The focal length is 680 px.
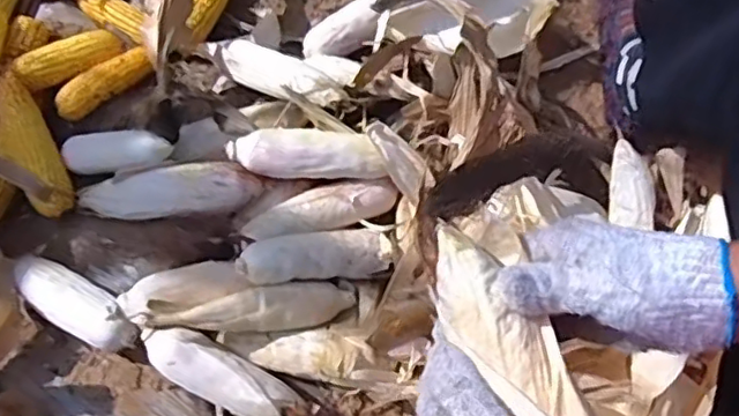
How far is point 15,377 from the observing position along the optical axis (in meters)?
0.769

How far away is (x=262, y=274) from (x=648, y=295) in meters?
0.472

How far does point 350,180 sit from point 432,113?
0.129m

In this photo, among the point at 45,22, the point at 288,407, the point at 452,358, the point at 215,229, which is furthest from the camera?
the point at 45,22

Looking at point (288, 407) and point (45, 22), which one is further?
point (45, 22)

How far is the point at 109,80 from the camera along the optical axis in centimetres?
88.4

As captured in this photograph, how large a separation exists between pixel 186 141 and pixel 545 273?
551 mm

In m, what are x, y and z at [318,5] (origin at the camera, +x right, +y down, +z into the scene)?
(-0.074, -0.288, 0.978)

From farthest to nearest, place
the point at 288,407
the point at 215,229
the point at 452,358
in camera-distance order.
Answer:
the point at 215,229 → the point at 288,407 → the point at 452,358

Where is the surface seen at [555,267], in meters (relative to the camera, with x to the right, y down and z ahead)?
(0.104, 0.034, 0.386)

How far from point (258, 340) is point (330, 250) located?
13.0cm

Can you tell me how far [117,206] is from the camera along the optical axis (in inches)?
31.95

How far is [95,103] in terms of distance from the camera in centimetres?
87.8

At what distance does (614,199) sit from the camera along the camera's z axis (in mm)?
803

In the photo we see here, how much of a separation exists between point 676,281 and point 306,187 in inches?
20.46

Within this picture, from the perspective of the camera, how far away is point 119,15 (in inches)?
37.26

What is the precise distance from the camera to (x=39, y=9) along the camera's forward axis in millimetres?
978

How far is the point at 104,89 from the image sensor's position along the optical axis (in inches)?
34.76

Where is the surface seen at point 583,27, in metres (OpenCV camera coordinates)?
(0.275, -0.232, 0.897)

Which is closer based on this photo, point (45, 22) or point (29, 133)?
point (29, 133)

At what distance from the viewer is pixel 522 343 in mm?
374

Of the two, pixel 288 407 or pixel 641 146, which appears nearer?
pixel 288 407

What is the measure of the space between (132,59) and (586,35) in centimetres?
59.2
